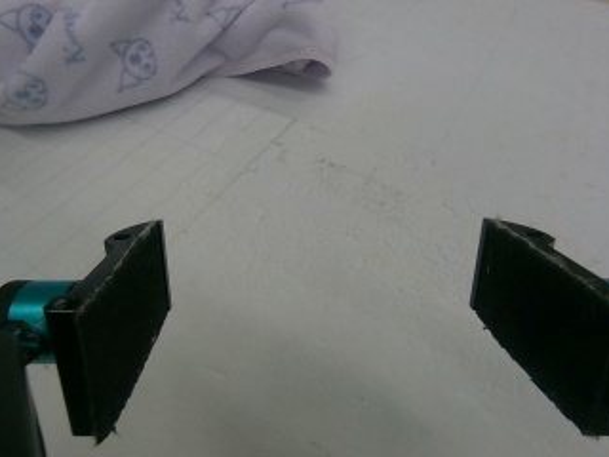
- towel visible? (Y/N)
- Y
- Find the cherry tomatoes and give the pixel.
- This photo doesn't show any cherry tomatoes.
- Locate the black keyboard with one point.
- There isn't a black keyboard in this view.
